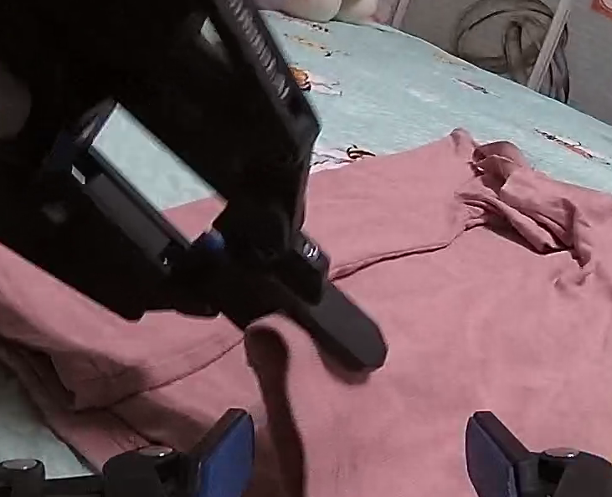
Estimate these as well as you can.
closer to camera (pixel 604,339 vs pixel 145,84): Pixel 145,84
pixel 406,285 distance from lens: 13.2 in
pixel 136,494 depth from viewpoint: 3.3 in
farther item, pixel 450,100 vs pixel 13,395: Pixel 450,100
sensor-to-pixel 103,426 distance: 7.4 in
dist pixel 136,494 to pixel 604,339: 12.1 in
